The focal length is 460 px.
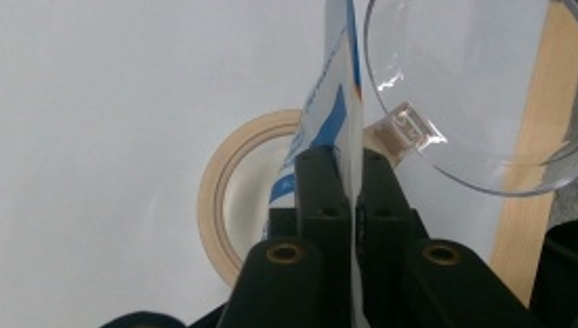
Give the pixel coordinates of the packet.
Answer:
(339, 70)

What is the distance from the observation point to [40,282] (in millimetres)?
248

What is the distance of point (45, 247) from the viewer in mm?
252

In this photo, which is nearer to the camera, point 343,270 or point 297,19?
point 343,270

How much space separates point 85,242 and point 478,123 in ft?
0.82

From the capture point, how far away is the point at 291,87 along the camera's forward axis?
0.28m

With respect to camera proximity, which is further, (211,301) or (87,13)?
(87,13)

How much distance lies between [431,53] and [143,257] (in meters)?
0.22

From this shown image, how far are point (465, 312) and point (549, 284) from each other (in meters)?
0.34

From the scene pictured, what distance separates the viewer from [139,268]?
255 millimetres

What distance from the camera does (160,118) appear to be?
0.27 m

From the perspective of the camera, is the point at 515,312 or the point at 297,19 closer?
the point at 515,312

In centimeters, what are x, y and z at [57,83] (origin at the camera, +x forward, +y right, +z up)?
(26.9, -13.2, 4.6)

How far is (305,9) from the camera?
29.3 centimetres

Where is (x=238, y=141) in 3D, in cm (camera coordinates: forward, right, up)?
(17.8, -1.9, 0.8)

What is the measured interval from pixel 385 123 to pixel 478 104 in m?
0.15

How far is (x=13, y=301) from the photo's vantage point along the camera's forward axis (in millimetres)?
245

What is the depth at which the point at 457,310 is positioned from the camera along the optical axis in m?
0.06
